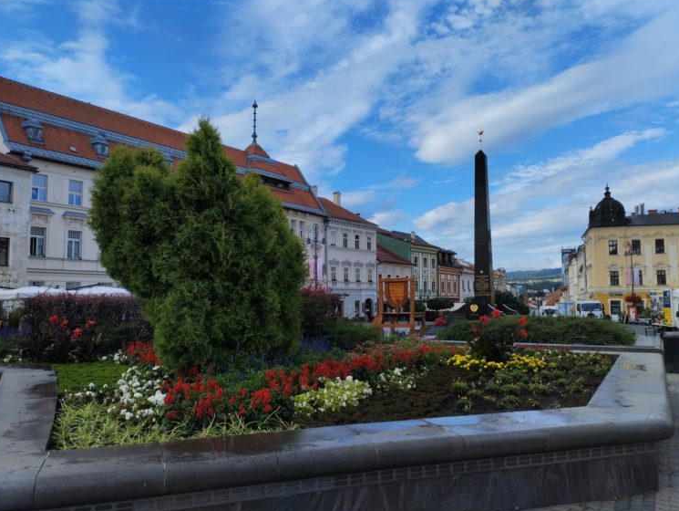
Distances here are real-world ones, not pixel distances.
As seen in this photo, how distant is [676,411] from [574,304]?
2083 inches

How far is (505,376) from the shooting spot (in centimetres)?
788

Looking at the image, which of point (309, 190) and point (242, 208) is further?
point (309, 190)

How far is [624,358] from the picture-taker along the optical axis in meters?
10.9

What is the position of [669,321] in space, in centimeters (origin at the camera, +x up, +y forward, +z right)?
(-389, 3234, 1940)

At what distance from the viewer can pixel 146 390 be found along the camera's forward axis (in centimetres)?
661

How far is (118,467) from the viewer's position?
3515 millimetres

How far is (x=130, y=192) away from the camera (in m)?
7.83

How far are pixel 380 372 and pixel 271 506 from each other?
4.31 m

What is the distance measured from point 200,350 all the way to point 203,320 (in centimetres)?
41

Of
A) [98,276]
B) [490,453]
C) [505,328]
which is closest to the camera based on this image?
[490,453]

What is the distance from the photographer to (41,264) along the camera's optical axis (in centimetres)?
3261

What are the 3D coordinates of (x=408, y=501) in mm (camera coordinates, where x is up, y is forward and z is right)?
(-1878, 4203, 529)

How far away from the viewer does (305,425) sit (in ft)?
17.8

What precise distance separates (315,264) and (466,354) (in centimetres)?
3879

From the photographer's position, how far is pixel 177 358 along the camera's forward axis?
7280 millimetres

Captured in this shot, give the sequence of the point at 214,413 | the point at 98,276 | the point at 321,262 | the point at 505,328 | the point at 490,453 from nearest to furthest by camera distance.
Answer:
the point at 490,453, the point at 214,413, the point at 505,328, the point at 98,276, the point at 321,262

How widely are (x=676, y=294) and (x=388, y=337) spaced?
2682 cm

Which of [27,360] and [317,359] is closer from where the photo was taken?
[317,359]

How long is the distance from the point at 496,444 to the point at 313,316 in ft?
31.6

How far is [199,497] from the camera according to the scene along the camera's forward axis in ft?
12.0

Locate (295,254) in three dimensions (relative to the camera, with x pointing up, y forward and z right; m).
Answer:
(0.02, 8.87, -0.71)
